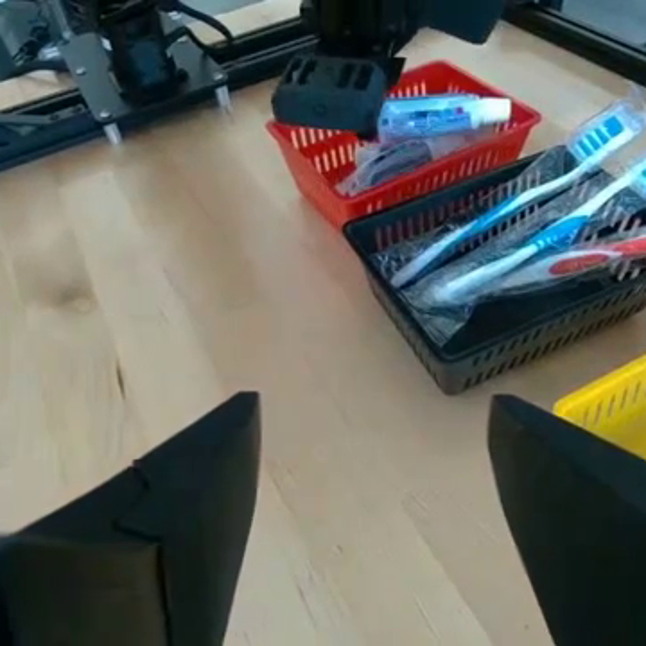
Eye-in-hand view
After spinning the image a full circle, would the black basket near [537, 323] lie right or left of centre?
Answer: right
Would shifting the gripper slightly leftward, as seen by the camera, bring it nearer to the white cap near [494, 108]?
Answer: no
